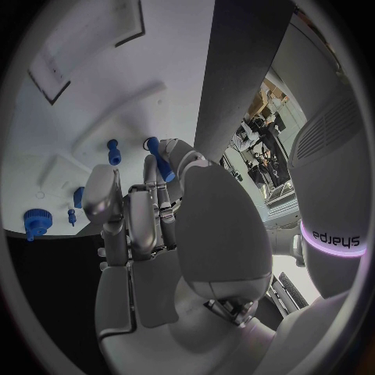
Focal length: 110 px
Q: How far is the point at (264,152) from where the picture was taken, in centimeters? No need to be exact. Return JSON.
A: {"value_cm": 208}
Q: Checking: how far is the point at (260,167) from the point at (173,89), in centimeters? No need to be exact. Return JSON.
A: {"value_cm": 298}
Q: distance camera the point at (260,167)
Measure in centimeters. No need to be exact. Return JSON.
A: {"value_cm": 230}
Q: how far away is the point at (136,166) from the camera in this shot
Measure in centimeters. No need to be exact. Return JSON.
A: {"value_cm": 16}
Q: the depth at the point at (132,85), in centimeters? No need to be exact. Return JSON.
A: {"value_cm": 7}
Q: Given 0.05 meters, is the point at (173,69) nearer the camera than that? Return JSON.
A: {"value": false}
